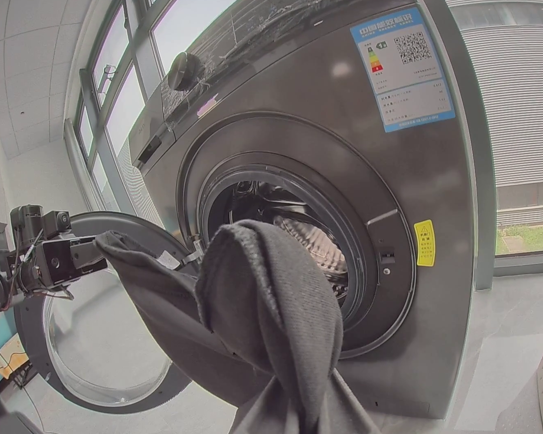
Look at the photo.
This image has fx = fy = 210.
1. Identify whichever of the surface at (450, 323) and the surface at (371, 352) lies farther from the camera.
Probably the surface at (371, 352).
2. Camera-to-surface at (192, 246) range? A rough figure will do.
About 0.48 meters from the camera.
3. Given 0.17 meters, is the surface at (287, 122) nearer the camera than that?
No.
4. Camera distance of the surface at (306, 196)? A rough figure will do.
The surface at (306, 196) sits about 0.26 meters away.
